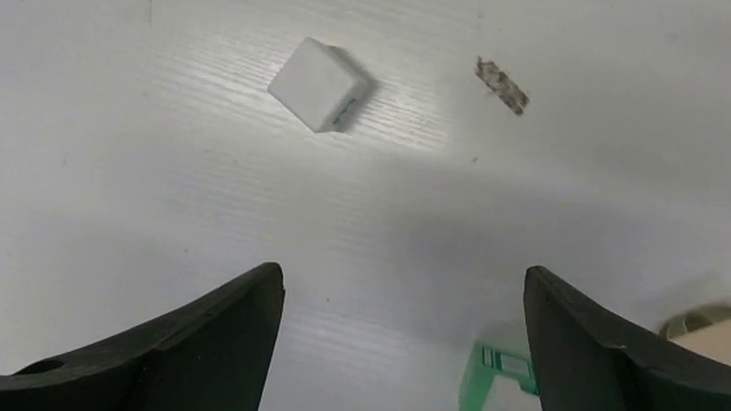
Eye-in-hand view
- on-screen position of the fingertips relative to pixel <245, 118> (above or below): below
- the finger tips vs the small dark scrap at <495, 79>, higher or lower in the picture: lower
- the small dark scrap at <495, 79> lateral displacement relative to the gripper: right by 4.0 centimetres
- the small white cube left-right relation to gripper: left
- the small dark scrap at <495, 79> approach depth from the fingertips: 12.1 centimetres
